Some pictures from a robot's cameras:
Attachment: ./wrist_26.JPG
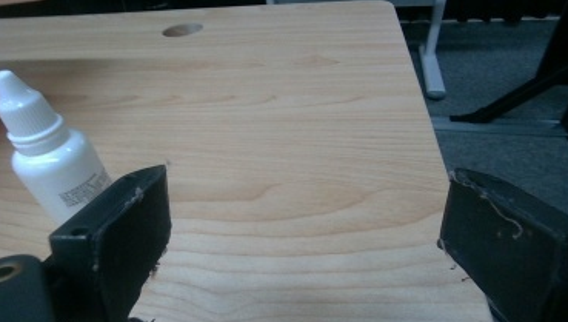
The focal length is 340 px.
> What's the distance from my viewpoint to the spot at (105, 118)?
25.5cm
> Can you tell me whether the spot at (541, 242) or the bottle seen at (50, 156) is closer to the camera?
The spot at (541, 242)
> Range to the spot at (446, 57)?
166.0cm
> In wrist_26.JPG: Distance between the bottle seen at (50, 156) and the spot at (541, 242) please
16.2cm
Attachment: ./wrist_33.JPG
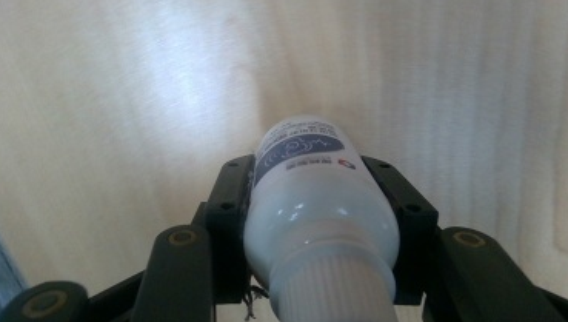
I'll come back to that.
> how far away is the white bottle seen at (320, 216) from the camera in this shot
6.8cm
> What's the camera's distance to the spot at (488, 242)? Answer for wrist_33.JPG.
7.1cm
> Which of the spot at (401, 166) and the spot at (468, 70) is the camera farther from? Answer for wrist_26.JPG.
The spot at (468, 70)
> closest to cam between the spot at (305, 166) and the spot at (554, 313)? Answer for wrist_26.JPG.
The spot at (554, 313)
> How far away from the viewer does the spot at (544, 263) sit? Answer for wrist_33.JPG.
15.1cm
